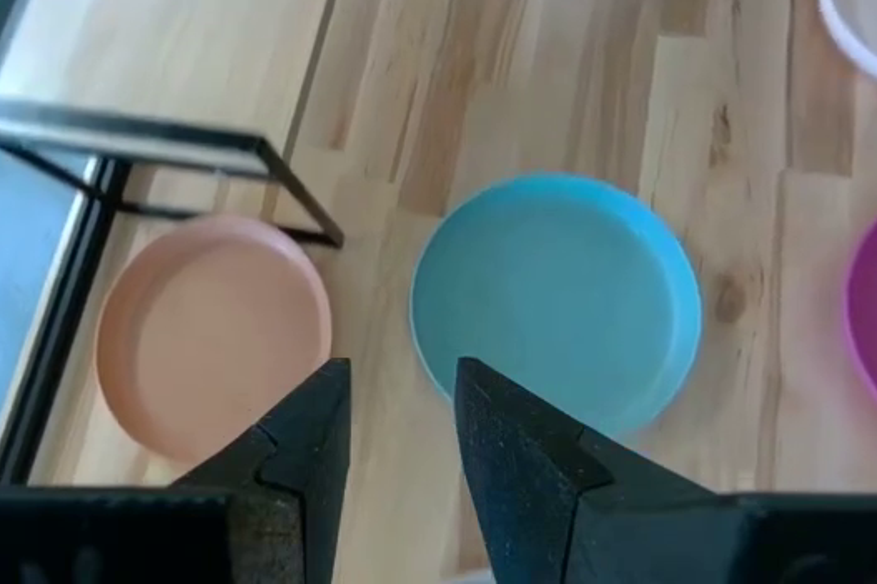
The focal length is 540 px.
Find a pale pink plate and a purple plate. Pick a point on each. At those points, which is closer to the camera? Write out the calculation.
Pale pink plate: at (215, 323), depth: about 42.0 cm
Purple plate: at (859, 293), depth: about 33.3 cm
Compare the depths: 33.3 < 42.0
Answer: purple plate
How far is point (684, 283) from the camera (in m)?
0.353
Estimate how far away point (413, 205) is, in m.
0.416
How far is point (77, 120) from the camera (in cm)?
26.4
